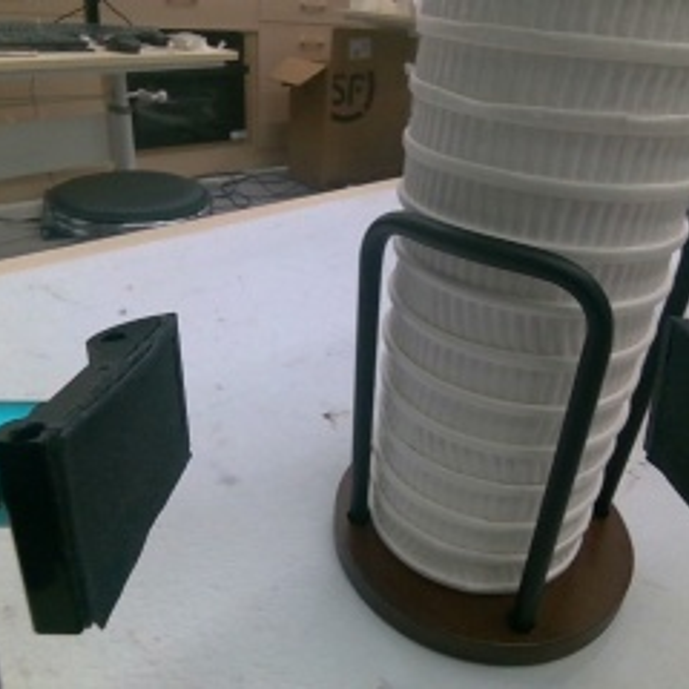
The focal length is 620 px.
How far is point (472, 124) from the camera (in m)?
0.137
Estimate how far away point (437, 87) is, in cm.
14.3
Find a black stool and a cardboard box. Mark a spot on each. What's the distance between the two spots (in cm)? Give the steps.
Black stool: at (119, 202), depth ≈ 118.8 cm
Cardboard box: at (351, 99), depth ≈ 258.4 cm
Offset in the image plane ≈ 85.7 cm
Depth offset = 258.4 - 118.8 = 139.6 cm
Straight-line distance = sqrt(offset in the image plane^2 + depth offset^2) = sqrt(85.7^2 + 139.6^2) = 163.8 cm
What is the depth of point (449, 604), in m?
0.192
